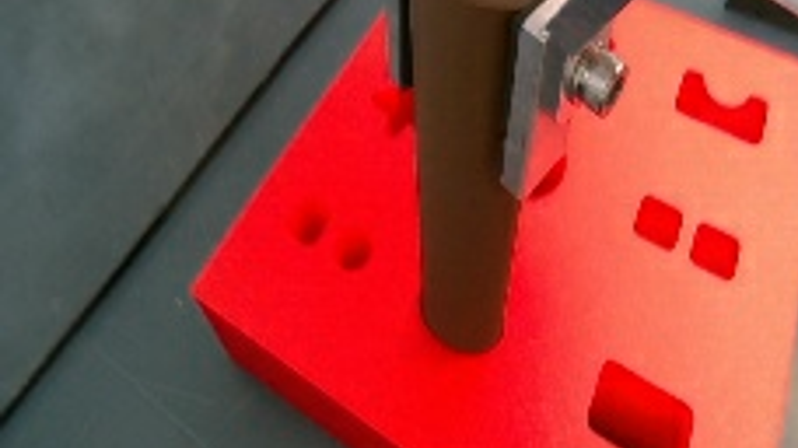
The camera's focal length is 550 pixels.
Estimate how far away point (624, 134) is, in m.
0.27
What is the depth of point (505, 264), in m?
0.19
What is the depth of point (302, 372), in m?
0.22
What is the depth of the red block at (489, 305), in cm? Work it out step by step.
True size ≈ 24.1 cm
Edge pixels: (212, 261), (789, 354)
Size in pixels = √((789 - 212)² + (354 - 261)²) = 584 px
Depth = focal length · true size / size in pixels = 550 · 24.1 / 584 = 22.7 cm
